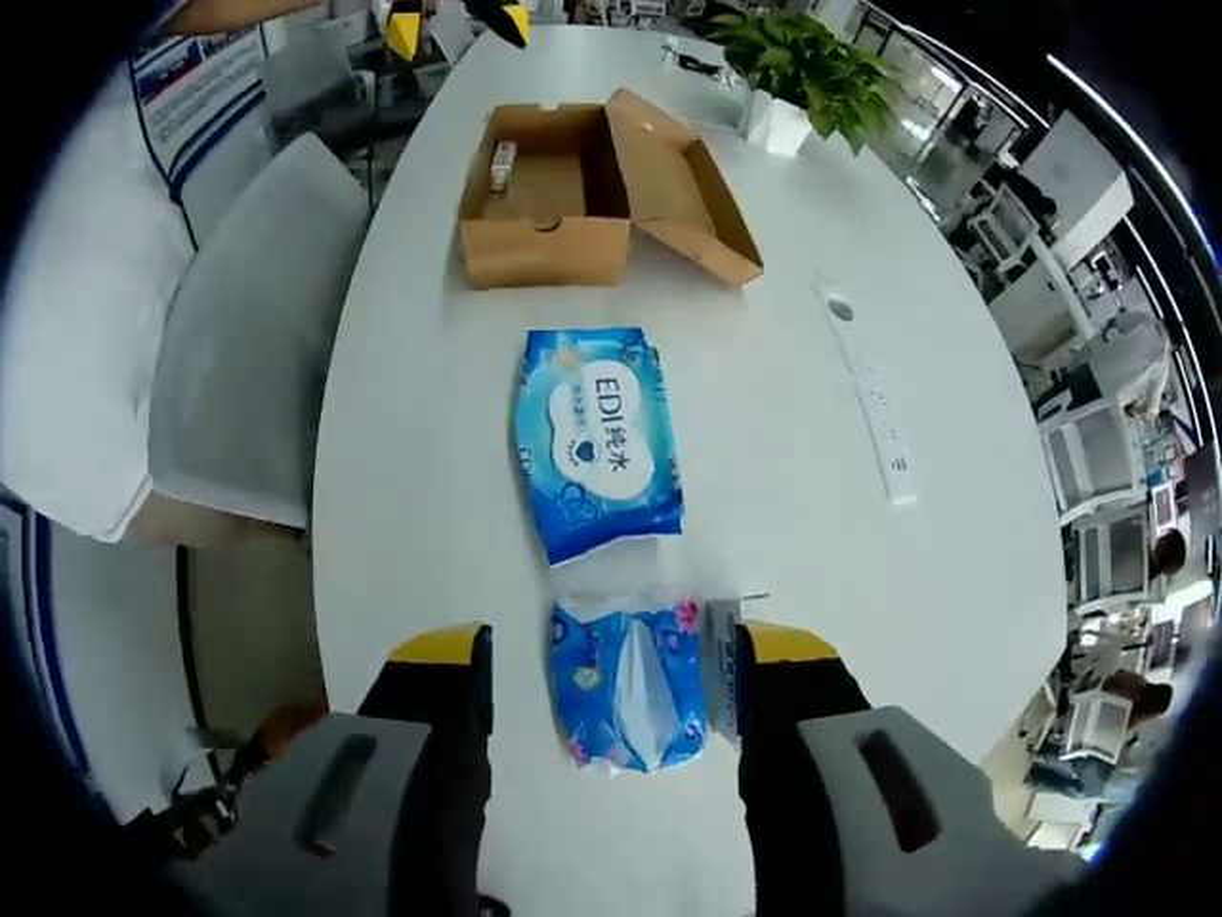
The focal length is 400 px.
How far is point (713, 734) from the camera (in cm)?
26.9
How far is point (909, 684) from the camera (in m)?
0.297
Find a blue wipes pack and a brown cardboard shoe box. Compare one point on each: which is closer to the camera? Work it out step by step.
Blue wipes pack: pixel (592, 419), depth: about 30.5 cm
Brown cardboard shoe box: pixel (600, 170), depth: about 41.9 cm
Compare the depths: 30.5 < 41.9
Closer to the camera: blue wipes pack
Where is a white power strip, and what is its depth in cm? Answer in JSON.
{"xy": [850, 325], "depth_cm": 44.0}
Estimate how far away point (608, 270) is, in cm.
37.2
